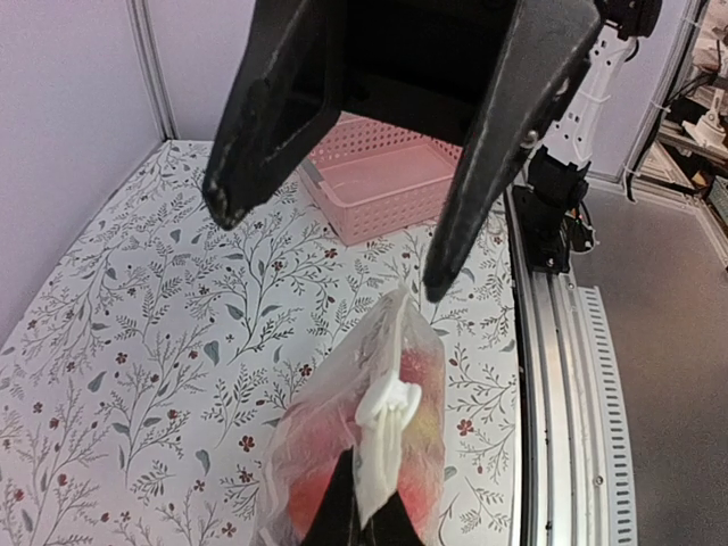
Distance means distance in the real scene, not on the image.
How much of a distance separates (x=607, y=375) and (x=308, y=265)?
0.422 m

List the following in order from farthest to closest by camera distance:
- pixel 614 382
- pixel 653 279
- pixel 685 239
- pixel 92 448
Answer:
pixel 685 239
pixel 653 279
pixel 614 382
pixel 92 448

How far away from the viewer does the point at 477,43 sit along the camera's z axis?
0.343 ft

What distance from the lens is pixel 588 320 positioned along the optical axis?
0.465 meters

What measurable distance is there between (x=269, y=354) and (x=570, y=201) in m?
0.448

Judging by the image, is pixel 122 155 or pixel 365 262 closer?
pixel 365 262

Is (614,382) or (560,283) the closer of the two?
(614,382)

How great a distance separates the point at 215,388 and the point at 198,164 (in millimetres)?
468

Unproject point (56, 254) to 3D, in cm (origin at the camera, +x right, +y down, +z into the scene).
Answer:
(-52.0, -2.3, 52.3)

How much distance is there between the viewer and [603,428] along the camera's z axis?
0.363 meters

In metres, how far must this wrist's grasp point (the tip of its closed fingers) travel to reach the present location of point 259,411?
0.324

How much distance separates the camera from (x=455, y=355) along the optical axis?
0.434 m

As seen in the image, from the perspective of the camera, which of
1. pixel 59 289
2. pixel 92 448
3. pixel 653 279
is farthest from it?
pixel 653 279

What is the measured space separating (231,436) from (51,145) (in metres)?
0.540

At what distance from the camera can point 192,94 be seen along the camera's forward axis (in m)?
0.728

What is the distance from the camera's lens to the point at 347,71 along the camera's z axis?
0.405ft

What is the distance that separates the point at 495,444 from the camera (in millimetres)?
362

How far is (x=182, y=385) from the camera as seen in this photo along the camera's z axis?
39.6 cm

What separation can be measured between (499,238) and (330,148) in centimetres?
31.9

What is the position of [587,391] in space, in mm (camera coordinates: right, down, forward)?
(273, 149, 396)

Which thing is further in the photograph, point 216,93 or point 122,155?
point 216,93

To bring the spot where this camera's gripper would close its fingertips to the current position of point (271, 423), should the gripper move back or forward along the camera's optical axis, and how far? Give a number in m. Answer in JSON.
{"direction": "forward", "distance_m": 0.281}

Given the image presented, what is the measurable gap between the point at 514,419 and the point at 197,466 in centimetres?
34.0

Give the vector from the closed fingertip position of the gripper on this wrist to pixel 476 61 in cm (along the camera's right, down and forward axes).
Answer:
(3.7, -11.8, 1.5)

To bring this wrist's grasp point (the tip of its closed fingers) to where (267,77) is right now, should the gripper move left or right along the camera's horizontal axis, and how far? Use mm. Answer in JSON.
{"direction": "left", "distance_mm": 19}

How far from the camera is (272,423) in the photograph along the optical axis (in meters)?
0.375

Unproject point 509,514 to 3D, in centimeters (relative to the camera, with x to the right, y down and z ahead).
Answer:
(14.7, 24.3, 31.0)
